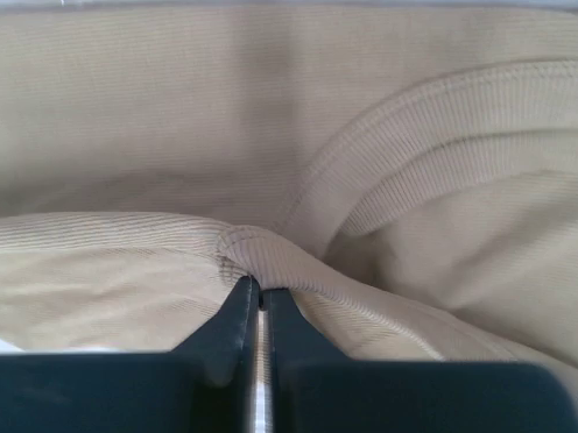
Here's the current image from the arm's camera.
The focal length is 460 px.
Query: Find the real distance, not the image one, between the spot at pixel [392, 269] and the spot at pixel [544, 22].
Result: 10.4 cm
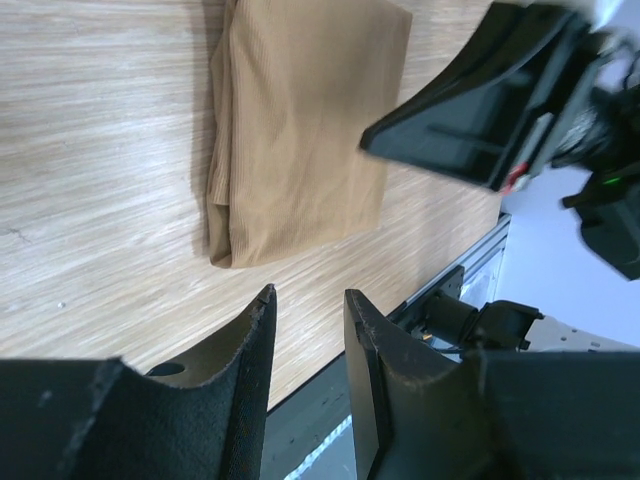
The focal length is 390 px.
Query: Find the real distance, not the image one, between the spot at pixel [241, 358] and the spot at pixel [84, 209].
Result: 16.8 cm
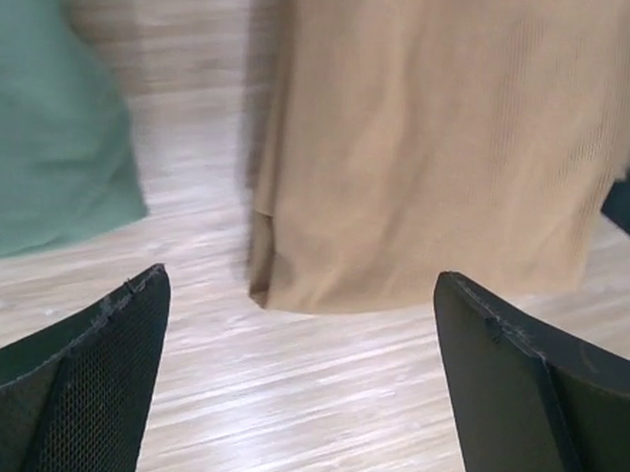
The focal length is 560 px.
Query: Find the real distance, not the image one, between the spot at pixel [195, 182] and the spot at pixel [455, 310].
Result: 13.7 cm
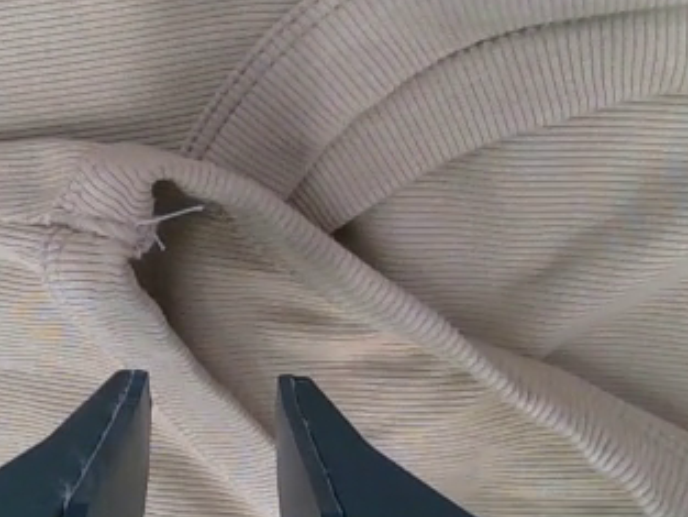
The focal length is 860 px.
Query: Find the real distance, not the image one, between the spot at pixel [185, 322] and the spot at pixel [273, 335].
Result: 2.1 cm
